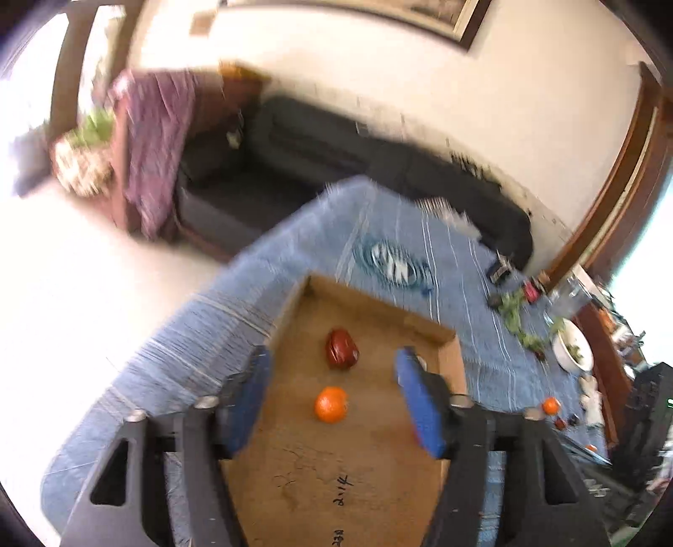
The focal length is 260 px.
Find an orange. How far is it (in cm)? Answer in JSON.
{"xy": [331, 404], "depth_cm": 19.0}
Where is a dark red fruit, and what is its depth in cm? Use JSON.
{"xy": [342, 349], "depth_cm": 23.6}
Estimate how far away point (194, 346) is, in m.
0.20
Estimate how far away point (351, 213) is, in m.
0.50
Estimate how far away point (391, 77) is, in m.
1.14
